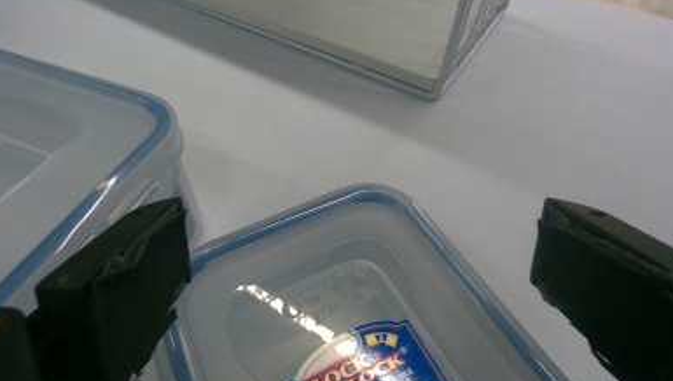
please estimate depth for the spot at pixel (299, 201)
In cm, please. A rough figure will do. Its depth is about 20 centimeters.
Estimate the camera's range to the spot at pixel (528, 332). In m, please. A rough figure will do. The spot at pixel (528, 332) sits about 0.16 meters away.
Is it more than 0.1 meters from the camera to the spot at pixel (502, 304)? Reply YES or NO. YES
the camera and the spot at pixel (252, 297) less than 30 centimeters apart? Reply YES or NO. YES
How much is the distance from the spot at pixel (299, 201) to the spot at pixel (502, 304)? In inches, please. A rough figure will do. Roughly 4 inches.
